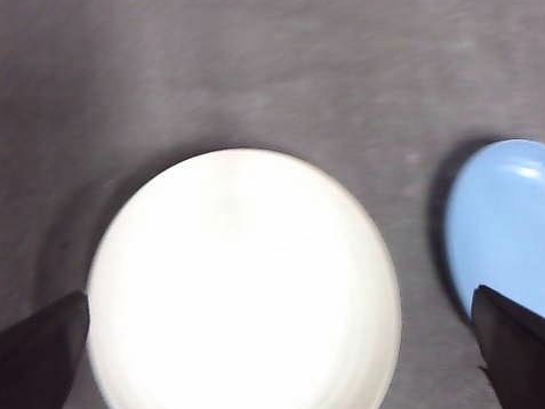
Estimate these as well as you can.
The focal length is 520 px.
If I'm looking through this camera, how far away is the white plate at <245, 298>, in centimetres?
Estimated at 35.3 cm.
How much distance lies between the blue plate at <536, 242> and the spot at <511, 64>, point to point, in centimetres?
Around 18.0 cm, point to point.
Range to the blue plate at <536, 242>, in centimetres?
Around 45.1 cm.
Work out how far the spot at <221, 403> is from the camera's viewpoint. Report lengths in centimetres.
33.2 cm.
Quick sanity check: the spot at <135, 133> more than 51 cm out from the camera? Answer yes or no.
No
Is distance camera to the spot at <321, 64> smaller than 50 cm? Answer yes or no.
Yes
